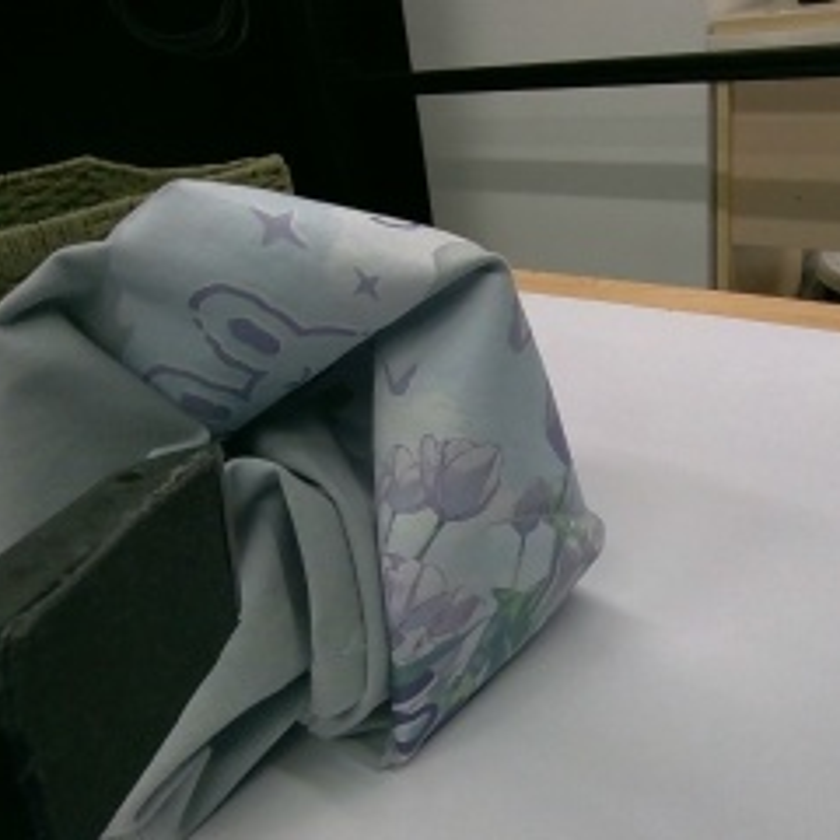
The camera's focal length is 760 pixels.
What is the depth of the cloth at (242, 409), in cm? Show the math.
Real size ≈ 16.1 cm
Opposite edges: (162, 191), (361, 733)
Size in the image = √((361 − 162)² + (733 − 191)²) = 577 px
Depth = focal length × real size / size in the image = 760 × 16.1 / 577 = 21.2 cm
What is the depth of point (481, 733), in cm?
22.8
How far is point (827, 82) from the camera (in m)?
1.402
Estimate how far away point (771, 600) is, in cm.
26.4
